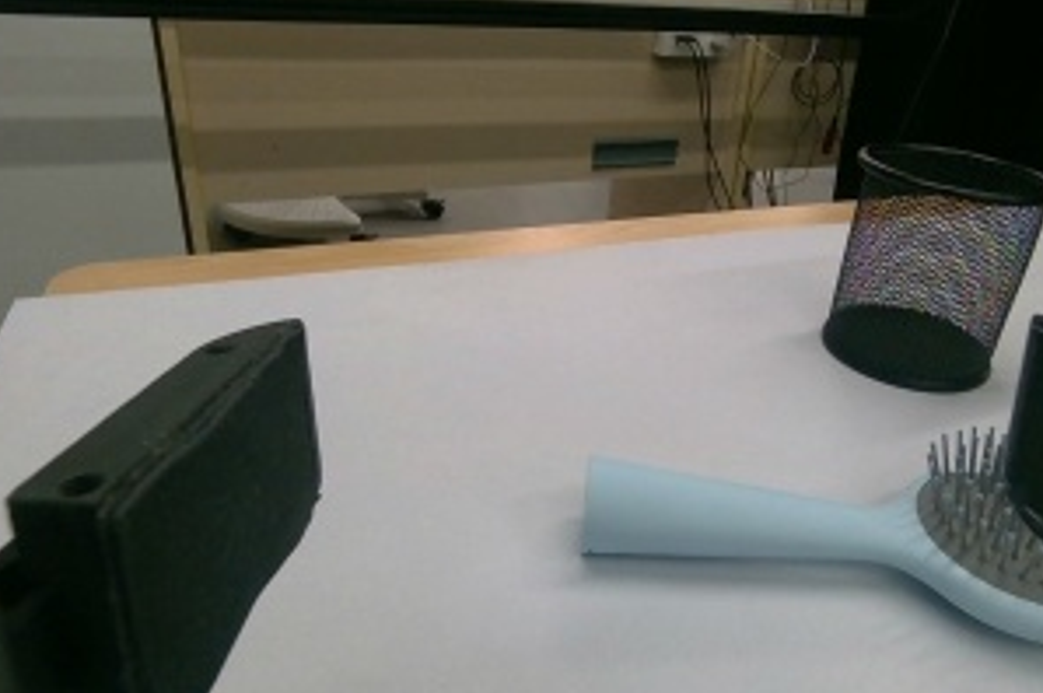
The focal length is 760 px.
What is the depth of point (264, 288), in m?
0.403
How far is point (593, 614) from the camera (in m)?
0.224
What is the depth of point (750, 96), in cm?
168.2
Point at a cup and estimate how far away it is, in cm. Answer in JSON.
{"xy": [950, 208], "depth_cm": 32.2}
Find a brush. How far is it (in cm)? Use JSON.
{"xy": [950, 533], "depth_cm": 23.6}
